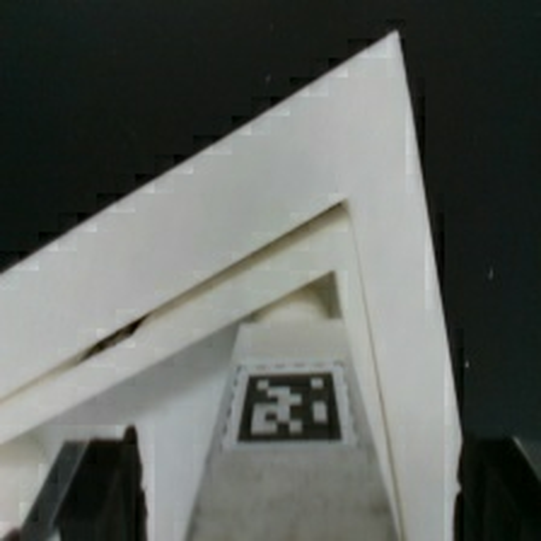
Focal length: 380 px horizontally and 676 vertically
How far does the camera sit from the point at x=387, y=515, in centimeters? Round it. Answer: Estimated at 6 cm.
How much farther off is the point at x=503, y=363 than the point at x=303, y=385, in centimeters? Round it. Answer: The point at x=503, y=363 sits 5 cm further back.
Is the point at x=443, y=240 at a shallower depth than the point at x=245, y=262? (yes/no) Answer: no
Determine whether the point at x=179, y=102 or the point at x=264, y=356 is closer to the camera. Answer: The point at x=264, y=356 is nearer.
